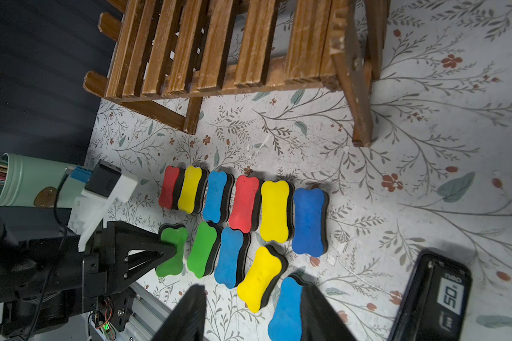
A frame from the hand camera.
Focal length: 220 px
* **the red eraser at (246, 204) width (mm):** 39
